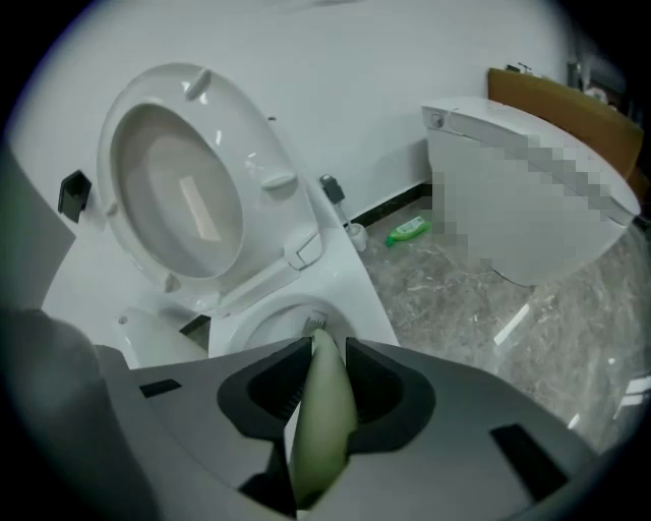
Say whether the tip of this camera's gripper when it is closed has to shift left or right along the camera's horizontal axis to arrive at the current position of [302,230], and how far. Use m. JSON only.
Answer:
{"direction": "left", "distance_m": 0.034}

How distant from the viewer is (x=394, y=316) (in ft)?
1.680

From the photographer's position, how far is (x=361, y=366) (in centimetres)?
8.0

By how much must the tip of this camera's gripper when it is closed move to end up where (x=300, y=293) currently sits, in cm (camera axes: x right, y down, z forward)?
(-4.1, 0.2, 14.7)

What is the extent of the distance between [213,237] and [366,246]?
2.043 feet

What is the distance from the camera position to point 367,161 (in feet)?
1.857

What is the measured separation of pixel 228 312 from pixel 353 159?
65.6 centimetres

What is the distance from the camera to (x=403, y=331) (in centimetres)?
47.3

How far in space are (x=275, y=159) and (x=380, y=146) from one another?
0.575m

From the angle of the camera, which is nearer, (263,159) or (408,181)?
(263,159)

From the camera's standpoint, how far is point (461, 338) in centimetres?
37.7

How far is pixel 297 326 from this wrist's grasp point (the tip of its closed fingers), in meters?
0.298

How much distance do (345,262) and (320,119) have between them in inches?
19.98

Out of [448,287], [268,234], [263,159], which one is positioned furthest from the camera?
[448,287]

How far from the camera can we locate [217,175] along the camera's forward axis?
195 mm

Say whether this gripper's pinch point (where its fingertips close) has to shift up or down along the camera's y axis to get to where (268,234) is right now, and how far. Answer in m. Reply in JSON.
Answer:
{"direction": "up", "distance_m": 0.094}

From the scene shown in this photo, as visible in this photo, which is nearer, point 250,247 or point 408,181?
point 250,247

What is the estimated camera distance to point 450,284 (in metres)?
0.483

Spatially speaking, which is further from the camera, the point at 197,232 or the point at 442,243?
the point at 442,243

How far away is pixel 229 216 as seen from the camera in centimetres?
23.6

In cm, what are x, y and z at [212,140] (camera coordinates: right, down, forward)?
(-14.0, -14.5, 13.0)

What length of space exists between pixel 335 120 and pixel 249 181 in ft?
1.561

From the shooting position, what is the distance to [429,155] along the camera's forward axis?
18.17 inches

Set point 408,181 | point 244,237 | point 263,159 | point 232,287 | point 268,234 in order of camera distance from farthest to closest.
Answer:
point 408,181, point 232,287, point 268,234, point 244,237, point 263,159

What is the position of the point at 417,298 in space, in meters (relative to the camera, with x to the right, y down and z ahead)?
(0.324, 0.137, 0.510)

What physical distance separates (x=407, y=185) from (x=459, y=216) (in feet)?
1.026

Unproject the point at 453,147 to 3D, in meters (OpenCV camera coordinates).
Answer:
(0.391, -0.360, 0.337)
